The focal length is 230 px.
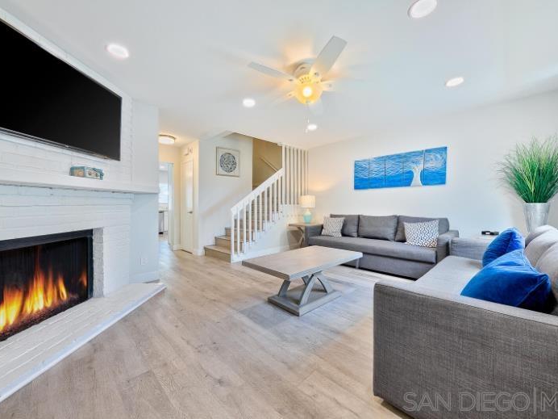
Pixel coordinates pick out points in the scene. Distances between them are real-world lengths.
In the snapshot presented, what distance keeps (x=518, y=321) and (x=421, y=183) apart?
338cm

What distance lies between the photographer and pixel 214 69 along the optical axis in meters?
2.24

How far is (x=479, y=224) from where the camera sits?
10.7 feet

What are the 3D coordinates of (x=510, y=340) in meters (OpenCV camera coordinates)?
(0.86, 0.49, 0.83)

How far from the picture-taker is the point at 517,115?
2.93m

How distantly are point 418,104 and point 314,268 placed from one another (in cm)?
267

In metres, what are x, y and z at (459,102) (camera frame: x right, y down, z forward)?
(2.42, -1.43, 3.01)

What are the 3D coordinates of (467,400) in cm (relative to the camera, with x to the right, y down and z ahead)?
(76, 77, 91)

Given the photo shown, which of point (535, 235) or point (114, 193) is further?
point (114, 193)

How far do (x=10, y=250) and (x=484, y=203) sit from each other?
5.18 metres

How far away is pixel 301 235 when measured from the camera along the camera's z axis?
499 centimetres

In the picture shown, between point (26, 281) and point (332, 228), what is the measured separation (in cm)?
395

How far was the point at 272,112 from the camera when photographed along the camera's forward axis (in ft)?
10.9

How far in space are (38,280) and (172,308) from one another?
110 centimetres

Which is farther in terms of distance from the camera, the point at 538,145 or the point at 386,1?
the point at 538,145

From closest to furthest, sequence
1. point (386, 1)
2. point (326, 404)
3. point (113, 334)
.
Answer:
point (326, 404)
point (386, 1)
point (113, 334)

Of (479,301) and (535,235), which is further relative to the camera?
(535,235)

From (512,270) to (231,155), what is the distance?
16.1ft

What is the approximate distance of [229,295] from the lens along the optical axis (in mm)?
2636

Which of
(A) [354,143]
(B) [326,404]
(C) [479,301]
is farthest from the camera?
(A) [354,143]

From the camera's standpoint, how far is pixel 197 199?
4604mm

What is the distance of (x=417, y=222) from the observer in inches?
141

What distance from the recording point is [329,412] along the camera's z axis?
3.75 ft
